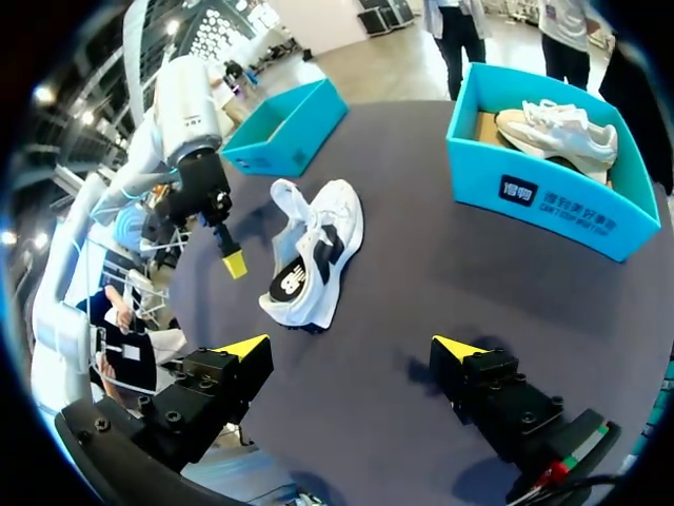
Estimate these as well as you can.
> What is the depth value of the shoe @ (310, 249)? Measure in mm.
Somewhere near 329 millimeters.
> Distance, the shoe @ (310, 249) to the surface at (433, 121)? Measure in mm.
That's roughly 429 millimeters.
> The surface at (269, 253) is how far from the surface at (280, 76)? Measure in mm.
Straight line: 5870 millimeters.
